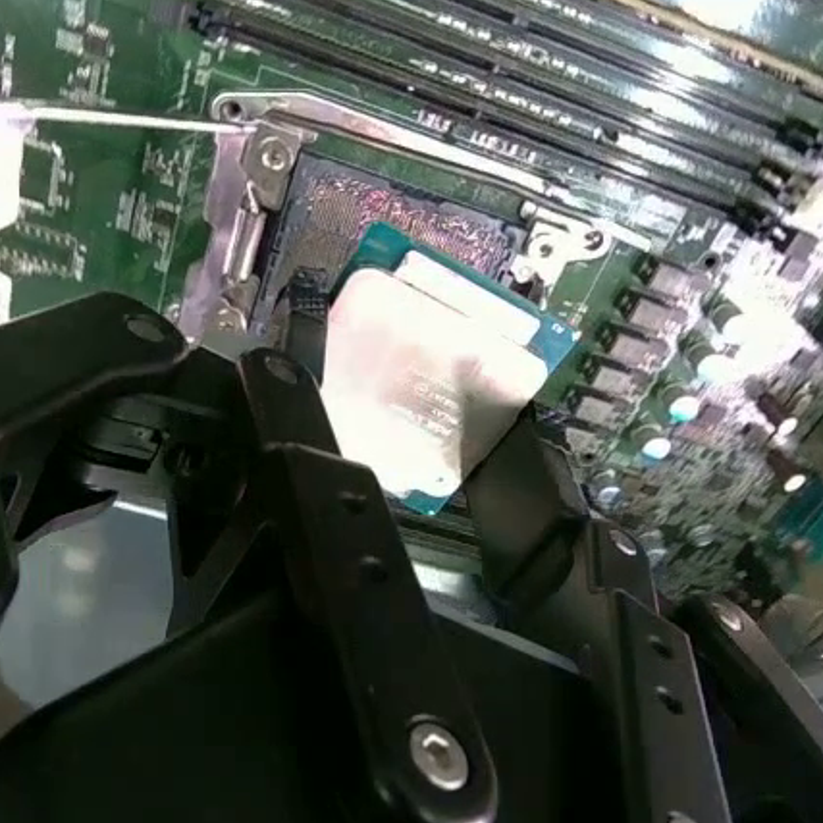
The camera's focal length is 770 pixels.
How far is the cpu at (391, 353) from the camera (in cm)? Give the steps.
Real size ≈ 4.3 cm
Endpoints: (328, 312), (507, 429)
Apparent size = √((507 − 328)² + (429 − 312)²) = 214 px
Depth = focal length × real size / apparent size = 770 × 4.3 / 214 = 15.5 cm
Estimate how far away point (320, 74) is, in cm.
17.1
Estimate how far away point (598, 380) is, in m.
0.209
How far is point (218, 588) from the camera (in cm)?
9.3
